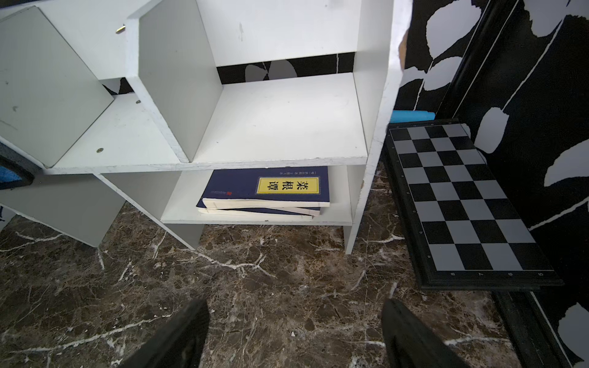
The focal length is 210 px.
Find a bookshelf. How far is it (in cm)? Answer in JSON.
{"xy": [191, 125], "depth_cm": 22.2}
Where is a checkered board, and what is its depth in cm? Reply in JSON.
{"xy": [473, 247], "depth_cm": 33.4}
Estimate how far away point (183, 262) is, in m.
0.422
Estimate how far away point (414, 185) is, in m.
0.412
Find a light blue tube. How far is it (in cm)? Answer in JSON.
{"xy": [402, 115], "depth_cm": 57.1}
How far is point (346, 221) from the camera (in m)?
0.306
